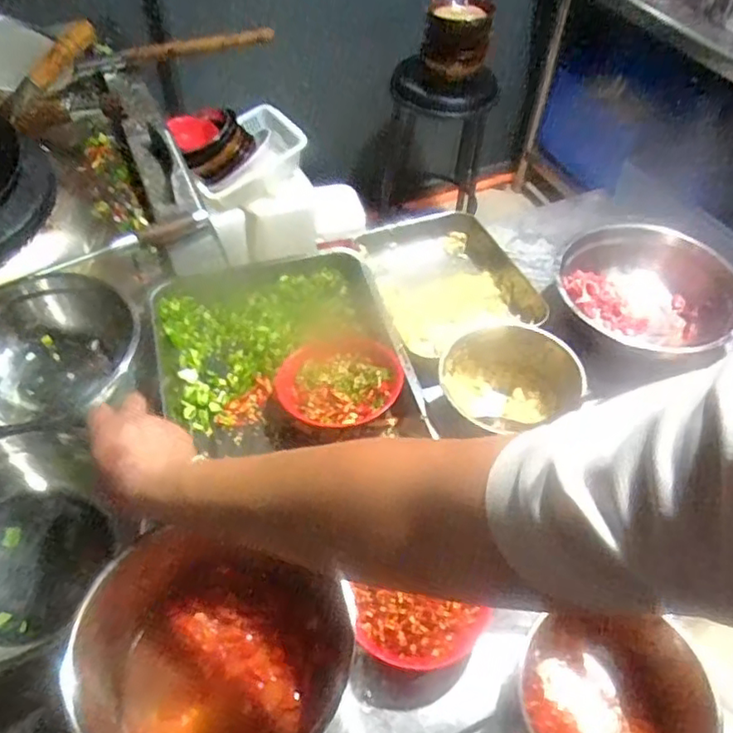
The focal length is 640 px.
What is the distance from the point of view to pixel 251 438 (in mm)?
730

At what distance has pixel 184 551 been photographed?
616mm

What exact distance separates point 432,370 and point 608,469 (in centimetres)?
48.8

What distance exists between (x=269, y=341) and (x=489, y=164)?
1.673m

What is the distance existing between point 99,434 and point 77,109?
3.005ft

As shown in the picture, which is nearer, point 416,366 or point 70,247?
point 416,366

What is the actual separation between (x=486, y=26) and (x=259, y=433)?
4.702ft

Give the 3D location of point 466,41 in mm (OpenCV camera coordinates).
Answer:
(278, -905, 1773)

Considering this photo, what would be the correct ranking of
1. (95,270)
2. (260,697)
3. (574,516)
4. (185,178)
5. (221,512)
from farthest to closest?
1. (185,178)
2. (95,270)
3. (260,697)
4. (221,512)
5. (574,516)

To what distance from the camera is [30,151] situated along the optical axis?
0.946 meters

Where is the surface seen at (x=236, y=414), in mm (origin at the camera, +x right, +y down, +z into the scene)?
(-152, 56, 748)

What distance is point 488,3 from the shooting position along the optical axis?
159.0 cm

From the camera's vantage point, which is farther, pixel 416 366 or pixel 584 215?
pixel 584 215

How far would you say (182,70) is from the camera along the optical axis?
153.2 cm

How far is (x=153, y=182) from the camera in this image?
1.048 m

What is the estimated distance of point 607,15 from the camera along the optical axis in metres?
1.627

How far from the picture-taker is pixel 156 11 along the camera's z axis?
173.8 centimetres

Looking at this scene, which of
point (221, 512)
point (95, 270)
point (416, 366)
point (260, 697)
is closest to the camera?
point (221, 512)

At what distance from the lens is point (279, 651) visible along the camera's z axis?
574mm

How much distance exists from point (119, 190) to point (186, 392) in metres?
0.508

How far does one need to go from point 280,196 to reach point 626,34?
0.977 m

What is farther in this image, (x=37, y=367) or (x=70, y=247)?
(x=70, y=247)

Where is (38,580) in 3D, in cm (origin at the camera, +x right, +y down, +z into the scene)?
(-31.8, 20.8, 61.9)
